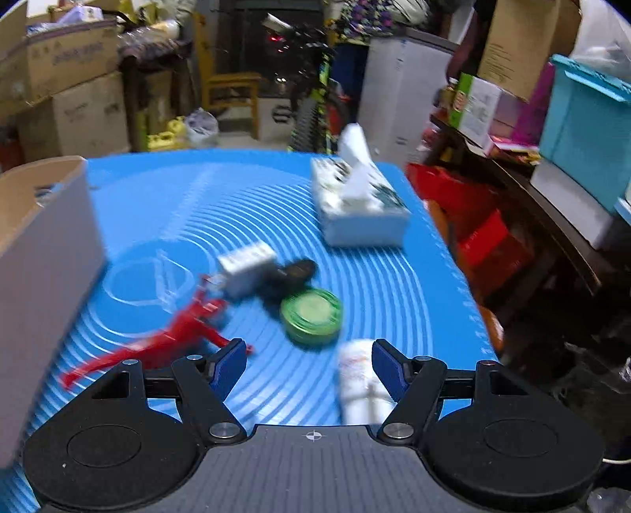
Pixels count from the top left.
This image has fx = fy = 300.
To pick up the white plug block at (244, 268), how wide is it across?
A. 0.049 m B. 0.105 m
A. 0.049 m
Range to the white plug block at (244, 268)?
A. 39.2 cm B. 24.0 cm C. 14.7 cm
B. 24.0 cm
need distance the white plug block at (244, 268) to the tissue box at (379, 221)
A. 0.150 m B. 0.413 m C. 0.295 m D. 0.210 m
A. 0.150 m
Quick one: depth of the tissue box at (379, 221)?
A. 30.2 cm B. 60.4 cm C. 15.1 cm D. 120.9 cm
A. 30.2 cm
